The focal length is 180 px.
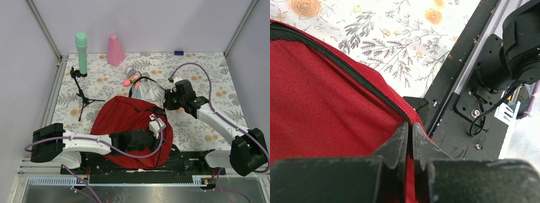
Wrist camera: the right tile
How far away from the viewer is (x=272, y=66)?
7.01 inches

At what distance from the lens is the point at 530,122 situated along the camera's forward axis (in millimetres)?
332

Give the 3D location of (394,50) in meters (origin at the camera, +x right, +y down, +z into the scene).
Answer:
(-0.016, -0.086, 0.308)

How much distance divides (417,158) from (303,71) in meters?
0.148

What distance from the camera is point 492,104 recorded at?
1.023 feet

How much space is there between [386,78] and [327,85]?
132 mm

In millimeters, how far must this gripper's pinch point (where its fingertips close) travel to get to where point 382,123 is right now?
24

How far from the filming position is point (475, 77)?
324 millimetres

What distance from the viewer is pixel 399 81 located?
0.961ft

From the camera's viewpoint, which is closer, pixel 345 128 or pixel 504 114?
pixel 345 128

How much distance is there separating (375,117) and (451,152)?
16.9cm

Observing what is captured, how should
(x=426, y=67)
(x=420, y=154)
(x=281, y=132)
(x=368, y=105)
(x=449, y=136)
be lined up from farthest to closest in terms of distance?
(x=426, y=67), (x=449, y=136), (x=281, y=132), (x=368, y=105), (x=420, y=154)

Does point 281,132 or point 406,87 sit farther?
point 406,87

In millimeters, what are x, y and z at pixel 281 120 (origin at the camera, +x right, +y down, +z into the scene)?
(-122, 20, 185)

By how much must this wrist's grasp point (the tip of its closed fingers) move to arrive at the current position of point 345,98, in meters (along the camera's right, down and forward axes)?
(-0.056, -0.023, 0.011)

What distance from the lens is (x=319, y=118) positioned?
0.583 ft

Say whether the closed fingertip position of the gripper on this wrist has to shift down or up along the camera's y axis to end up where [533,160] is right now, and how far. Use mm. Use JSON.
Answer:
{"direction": "down", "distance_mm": 85}

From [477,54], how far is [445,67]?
0.262 feet

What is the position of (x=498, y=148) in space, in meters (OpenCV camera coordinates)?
(0.158, 0.079, 0.296)

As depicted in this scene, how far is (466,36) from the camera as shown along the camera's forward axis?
0.365 metres

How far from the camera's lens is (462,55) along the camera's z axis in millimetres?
351

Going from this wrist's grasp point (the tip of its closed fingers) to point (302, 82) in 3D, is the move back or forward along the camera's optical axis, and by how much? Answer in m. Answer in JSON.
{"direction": "forward", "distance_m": 0.027}

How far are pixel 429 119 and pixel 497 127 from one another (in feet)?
0.400

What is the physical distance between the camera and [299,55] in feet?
0.560

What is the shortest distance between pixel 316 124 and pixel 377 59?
0.152 meters

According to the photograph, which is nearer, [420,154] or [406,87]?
[420,154]

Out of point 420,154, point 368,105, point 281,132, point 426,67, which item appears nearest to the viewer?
point 420,154
